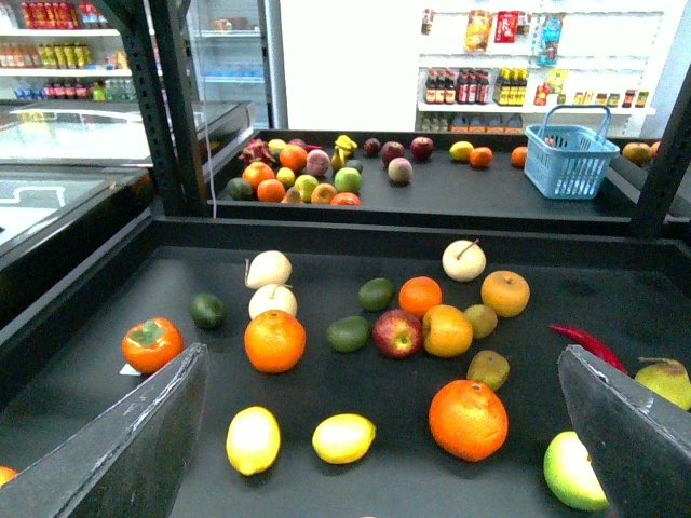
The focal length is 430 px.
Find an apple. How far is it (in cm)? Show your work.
Location: (398, 334)
Opposite edges: (373, 333), (421, 333)
Span in pixels = 421 - 373 = 48 px
Real span ≈ 8.0 cm
Depth = focal length × real span / span in pixels = 430 × 8.0 / 48 = 71.7 cm
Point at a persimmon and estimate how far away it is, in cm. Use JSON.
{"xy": [152, 343], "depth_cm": 67.2}
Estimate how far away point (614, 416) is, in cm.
8.2
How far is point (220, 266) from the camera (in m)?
1.004
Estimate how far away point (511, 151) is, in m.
1.713
